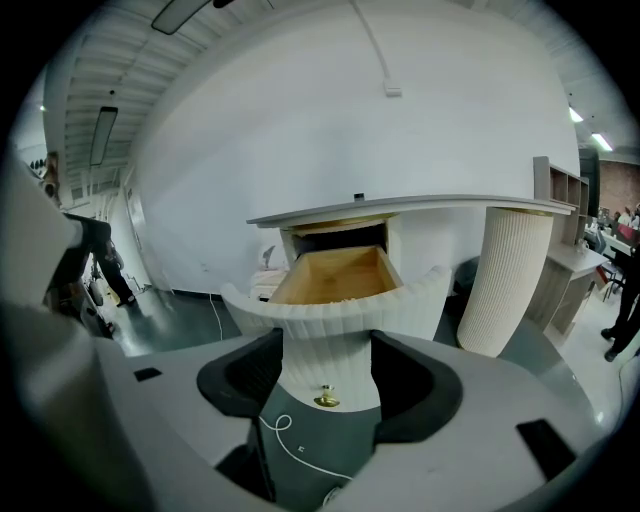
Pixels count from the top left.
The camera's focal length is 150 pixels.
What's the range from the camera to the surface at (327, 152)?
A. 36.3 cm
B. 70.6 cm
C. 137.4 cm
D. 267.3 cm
B.
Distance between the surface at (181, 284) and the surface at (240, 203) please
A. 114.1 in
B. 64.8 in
B.
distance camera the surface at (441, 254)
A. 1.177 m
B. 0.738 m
B.
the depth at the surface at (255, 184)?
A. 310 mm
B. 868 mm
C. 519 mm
B.
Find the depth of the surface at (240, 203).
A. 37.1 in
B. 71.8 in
A.
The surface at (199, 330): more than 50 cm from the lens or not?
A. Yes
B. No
A.
